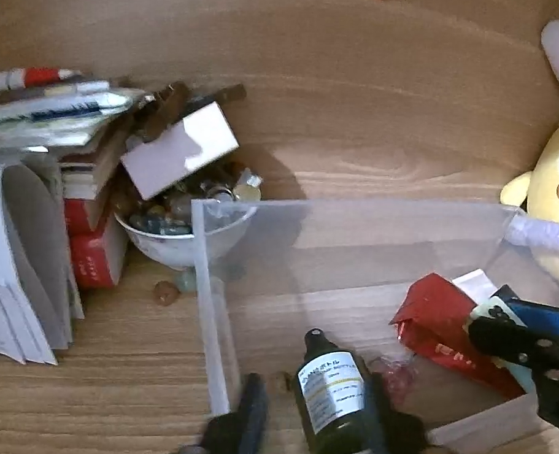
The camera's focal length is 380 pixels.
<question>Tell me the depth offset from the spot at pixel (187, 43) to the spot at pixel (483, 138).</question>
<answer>8.0 cm</answer>
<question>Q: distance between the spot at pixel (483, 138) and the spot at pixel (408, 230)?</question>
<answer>17.2 cm</answer>
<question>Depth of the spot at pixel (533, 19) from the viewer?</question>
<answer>26.6 cm</answer>
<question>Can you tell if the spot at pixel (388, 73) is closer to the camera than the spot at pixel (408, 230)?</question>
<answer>no</answer>
